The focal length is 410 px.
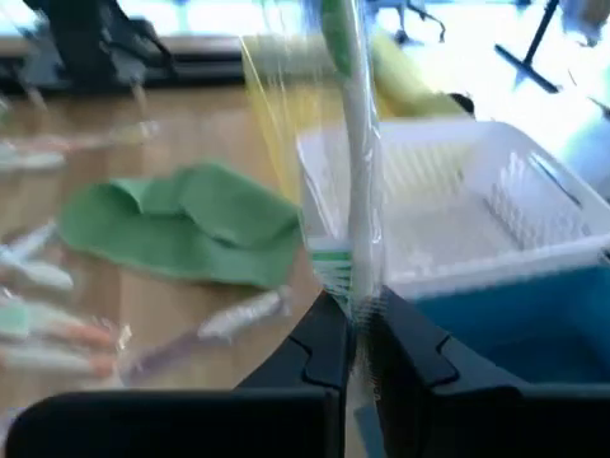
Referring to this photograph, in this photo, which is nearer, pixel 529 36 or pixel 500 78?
pixel 500 78

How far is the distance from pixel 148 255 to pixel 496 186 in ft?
0.971

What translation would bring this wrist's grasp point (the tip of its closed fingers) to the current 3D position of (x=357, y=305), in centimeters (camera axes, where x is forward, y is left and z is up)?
(-1.8, 0.3, 0.2)

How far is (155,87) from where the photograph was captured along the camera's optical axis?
495mm

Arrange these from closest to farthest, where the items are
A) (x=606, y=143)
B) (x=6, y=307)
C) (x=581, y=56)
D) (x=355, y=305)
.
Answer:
(x=355, y=305) → (x=6, y=307) → (x=606, y=143) → (x=581, y=56)

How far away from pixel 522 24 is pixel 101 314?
13.753ft

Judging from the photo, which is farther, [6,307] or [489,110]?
[489,110]

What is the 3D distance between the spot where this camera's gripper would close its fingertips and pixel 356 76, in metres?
0.055

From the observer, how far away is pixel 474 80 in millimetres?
2593

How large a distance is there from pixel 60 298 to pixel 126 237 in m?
0.064

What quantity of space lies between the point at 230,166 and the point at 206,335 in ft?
0.615

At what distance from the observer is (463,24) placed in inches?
131.94

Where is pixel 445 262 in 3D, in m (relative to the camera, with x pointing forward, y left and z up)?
(0.329, -0.113, -0.027)

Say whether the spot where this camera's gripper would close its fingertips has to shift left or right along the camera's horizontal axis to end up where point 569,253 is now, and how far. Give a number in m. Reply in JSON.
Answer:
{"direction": "right", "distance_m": 0.142}

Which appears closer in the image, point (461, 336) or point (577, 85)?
point (461, 336)

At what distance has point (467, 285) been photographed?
227 millimetres

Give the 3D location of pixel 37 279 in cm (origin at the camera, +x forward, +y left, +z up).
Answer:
(28.4, 18.1, -3.4)

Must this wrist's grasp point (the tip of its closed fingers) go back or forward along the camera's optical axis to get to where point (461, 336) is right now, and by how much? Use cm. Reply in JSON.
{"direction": "forward", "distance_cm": 15.1}

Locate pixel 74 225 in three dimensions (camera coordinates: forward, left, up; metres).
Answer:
(0.318, 0.174, 0.002)

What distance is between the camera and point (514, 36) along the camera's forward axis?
322.8 cm

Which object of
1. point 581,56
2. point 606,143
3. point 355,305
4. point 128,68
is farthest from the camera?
point 581,56

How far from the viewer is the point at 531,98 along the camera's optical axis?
8.132 ft

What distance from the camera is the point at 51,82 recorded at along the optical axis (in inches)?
17.89

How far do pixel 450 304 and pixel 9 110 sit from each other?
1.557ft

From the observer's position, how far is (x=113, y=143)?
0.415m

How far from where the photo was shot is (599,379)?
0.264 m

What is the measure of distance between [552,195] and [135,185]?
327 millimetres
